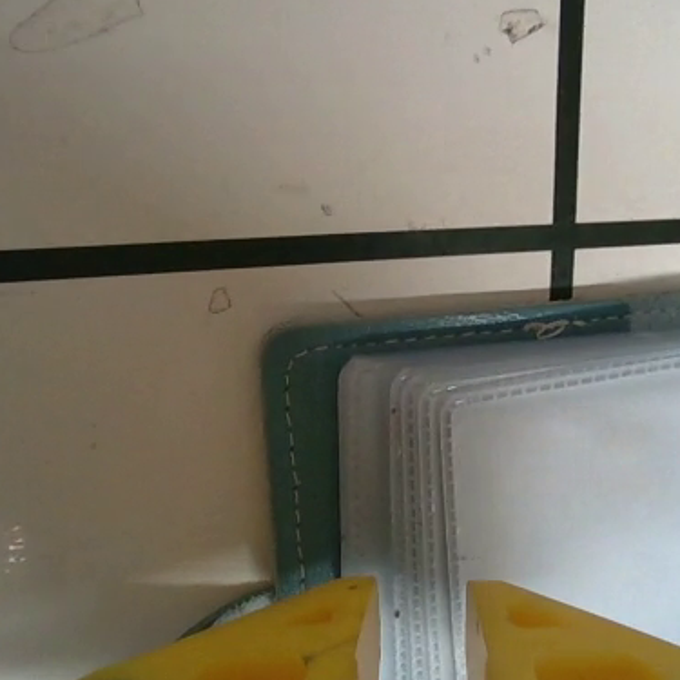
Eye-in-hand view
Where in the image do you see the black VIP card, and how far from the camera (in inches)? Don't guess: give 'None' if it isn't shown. None
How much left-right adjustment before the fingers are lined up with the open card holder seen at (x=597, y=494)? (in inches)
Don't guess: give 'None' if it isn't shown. 1.0 right
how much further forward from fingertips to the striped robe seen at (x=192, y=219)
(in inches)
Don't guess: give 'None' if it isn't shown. None
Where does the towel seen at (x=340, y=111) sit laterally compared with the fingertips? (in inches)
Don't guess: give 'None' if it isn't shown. None
